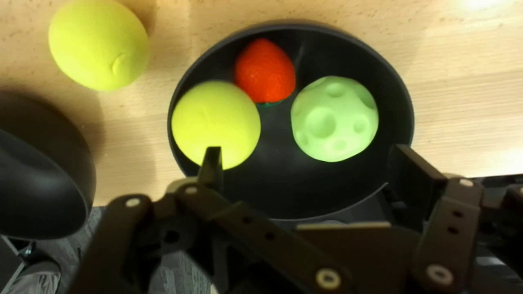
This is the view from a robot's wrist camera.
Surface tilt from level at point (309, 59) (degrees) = 12
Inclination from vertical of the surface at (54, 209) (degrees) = 27
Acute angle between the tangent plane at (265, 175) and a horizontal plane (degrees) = 61
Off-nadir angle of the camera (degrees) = 41
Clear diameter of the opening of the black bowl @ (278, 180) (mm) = 163
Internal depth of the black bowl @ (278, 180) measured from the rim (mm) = 62
